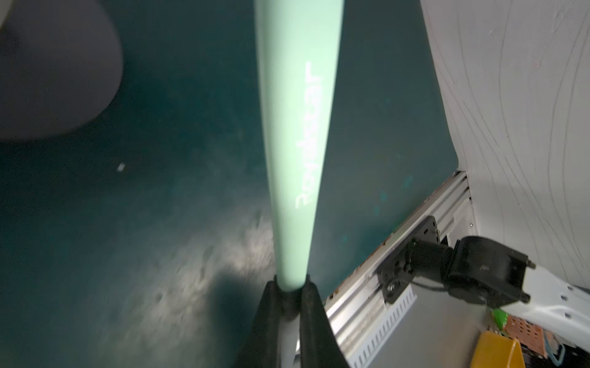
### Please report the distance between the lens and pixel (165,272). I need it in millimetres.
Somewhere near 201 millimetres.

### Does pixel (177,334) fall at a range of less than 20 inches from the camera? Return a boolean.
true

